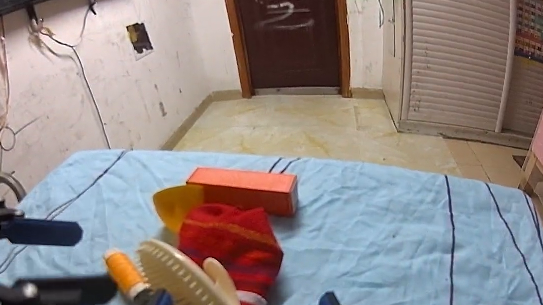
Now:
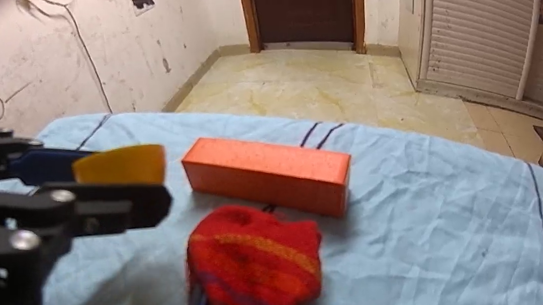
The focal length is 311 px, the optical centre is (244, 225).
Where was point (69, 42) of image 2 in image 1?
[74, 83]
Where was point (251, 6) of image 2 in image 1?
[243, 53]
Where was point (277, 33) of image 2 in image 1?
[267, 79]
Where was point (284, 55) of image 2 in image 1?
[274, 100]
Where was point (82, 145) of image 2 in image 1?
[105, 173]
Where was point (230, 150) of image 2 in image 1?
[218, 175]
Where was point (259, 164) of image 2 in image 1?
[236, 182]
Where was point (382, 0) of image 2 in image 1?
[367, 44]
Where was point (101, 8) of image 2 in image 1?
[104, 51]
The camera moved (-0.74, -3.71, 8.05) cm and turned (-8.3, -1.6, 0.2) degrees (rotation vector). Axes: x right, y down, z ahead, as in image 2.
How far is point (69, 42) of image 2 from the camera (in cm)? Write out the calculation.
Match in image 1: (74, 83)
Lens distortion: too large to triangulate
Depth: about 94.5 cm
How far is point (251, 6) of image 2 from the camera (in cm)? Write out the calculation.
Match in image 1: (243, 53)
Lens distortion: too large to triangulate
Depth: about 190.2 cm
